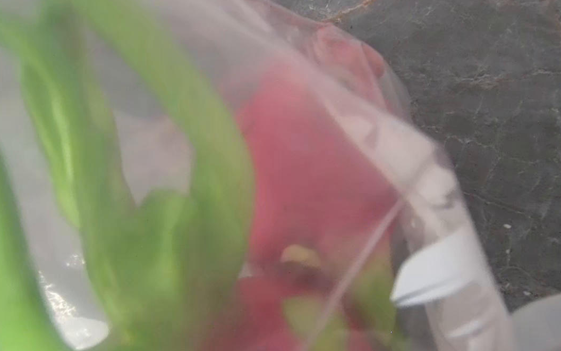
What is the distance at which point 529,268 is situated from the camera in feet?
0.66

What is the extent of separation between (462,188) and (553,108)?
6.9 cm

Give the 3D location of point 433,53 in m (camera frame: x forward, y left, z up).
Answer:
(0.268, -0.107, 0.077)

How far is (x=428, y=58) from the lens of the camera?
0.27m

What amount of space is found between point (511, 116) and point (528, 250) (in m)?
0.08

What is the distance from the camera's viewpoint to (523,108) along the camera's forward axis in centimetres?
23.5

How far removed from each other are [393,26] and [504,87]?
0.09 meters

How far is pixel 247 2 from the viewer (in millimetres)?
339

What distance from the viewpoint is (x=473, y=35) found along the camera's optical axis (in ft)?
0.87

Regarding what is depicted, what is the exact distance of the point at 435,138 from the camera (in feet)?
0.81

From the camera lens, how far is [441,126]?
247mm

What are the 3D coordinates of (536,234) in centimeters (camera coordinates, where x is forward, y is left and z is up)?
(20.6, -14.8, -3.3)

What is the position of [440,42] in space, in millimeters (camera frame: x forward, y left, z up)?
(270, -112, 84)

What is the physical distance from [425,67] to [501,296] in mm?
151

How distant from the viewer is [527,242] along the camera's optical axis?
0.21 metres

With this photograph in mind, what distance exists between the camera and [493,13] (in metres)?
0.27

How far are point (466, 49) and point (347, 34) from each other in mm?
86

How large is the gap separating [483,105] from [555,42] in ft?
0.18
